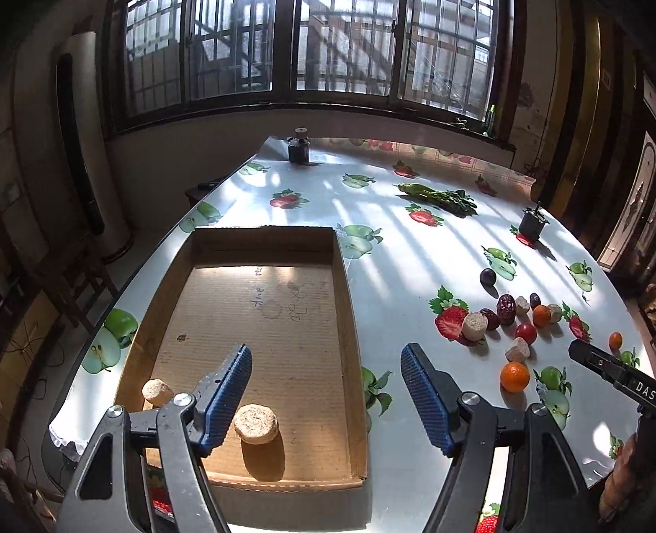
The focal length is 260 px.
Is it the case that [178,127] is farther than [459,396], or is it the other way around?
[178,127]

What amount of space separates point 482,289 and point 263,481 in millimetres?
357

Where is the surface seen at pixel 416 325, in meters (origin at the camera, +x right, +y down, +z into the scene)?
(0.100, 0.067, 0.275)

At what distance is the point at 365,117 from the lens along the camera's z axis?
116.2cm

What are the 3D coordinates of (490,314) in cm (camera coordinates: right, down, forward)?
(20.1, 5.7, 26.7)

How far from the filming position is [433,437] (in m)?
0.066

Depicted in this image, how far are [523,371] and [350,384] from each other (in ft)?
0.608

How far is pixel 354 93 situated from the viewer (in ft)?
3.931

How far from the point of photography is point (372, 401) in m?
0.206

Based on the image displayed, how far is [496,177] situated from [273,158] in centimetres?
68.9

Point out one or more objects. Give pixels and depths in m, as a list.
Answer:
- shallow brown cardboard tray [349,331]: 0.235 m

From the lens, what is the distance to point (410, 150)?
26.87 inches

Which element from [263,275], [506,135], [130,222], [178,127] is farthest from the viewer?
[130,222]

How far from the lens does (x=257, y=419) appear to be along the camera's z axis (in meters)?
0.159

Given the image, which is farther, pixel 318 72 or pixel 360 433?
pixel 318 72

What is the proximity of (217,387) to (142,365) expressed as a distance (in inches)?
7.24

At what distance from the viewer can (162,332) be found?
0.234m

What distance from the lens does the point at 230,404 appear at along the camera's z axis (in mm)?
82
